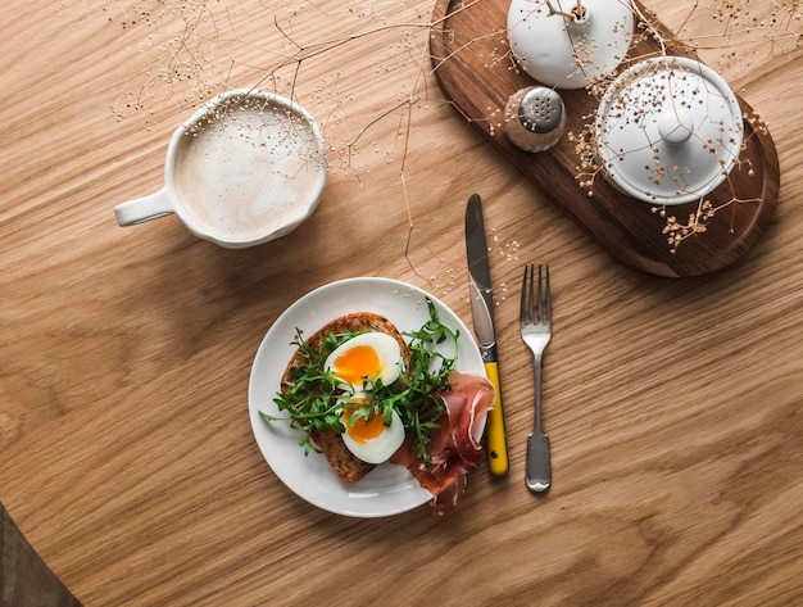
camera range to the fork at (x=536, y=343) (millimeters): 895
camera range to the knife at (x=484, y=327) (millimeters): 894
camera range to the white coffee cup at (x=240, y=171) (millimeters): 876
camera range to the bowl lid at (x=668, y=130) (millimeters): 784
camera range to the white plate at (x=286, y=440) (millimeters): 892
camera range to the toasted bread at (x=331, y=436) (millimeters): 889
